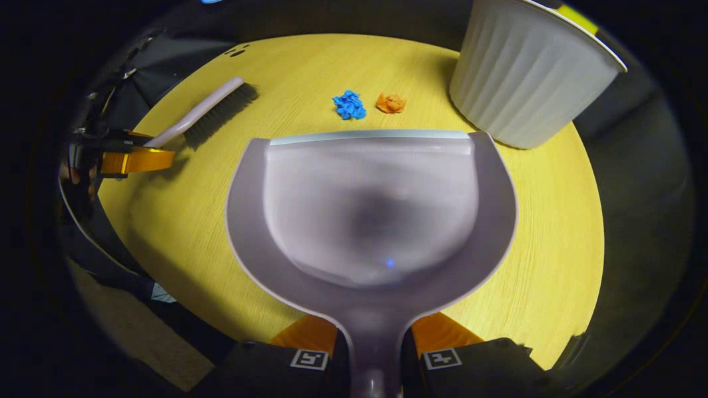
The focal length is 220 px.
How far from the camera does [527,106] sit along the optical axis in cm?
16.3

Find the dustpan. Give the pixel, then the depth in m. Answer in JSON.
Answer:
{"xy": [372, 207], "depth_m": 0.164}

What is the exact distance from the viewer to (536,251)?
17.4 centimetres

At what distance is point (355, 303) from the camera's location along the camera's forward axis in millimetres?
121

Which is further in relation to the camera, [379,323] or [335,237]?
[335,237]

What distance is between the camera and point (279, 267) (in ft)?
0.45

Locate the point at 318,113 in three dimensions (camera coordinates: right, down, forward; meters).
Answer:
(-0.051, -0.133, 0.269)

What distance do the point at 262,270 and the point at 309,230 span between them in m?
0.05

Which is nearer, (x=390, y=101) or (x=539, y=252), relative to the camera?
(x=539, y=252)

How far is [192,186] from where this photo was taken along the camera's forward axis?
0.743ft

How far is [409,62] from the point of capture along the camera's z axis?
33.7 cm

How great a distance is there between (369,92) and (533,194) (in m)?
0.29

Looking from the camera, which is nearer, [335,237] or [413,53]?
[335,237]

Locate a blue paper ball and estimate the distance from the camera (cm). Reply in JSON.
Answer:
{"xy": [350, 105], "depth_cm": 25.0}

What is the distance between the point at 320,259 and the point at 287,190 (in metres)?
0.07

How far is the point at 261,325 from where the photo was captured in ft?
0.52

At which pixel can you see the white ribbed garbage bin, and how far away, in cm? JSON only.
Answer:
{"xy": [521, 87], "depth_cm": 14.9}

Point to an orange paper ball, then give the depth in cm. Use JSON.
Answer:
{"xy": [391, 102], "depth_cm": 25.3}

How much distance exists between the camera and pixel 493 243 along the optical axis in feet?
0.38

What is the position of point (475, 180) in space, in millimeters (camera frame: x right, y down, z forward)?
(101, -18, 157)

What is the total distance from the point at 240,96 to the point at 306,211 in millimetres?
259
